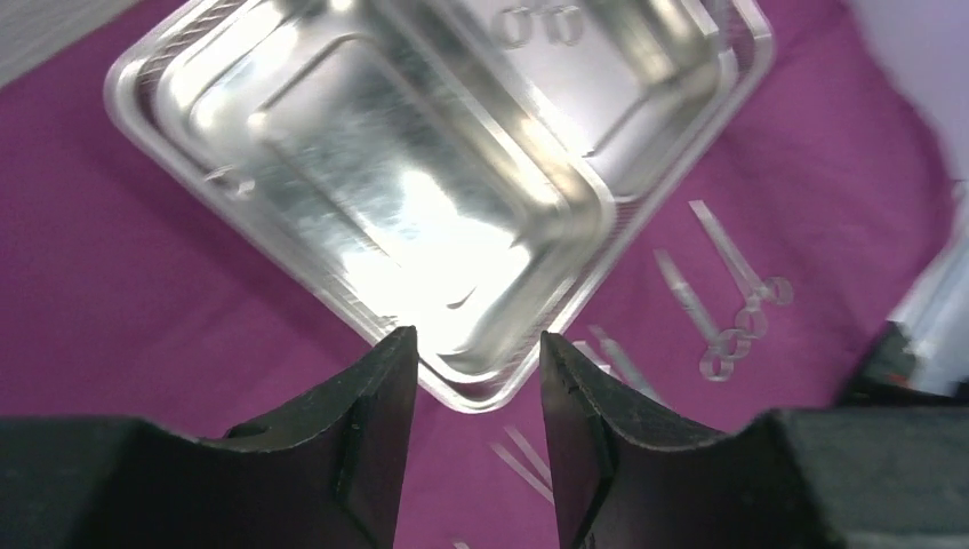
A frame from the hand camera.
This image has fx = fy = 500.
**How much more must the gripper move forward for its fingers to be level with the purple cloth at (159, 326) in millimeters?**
74 mm

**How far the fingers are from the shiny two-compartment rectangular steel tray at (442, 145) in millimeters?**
212 mm

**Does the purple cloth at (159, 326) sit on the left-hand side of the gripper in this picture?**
Yep

